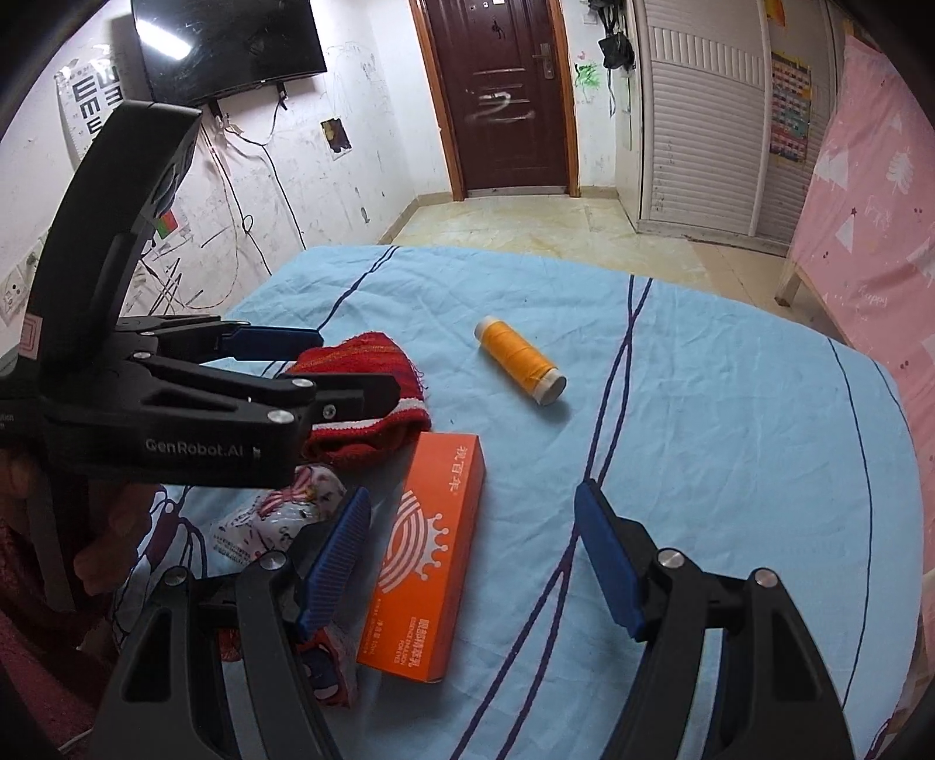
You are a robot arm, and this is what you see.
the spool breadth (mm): 18
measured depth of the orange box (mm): 99
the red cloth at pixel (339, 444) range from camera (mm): 143
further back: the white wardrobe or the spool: white wardrobe
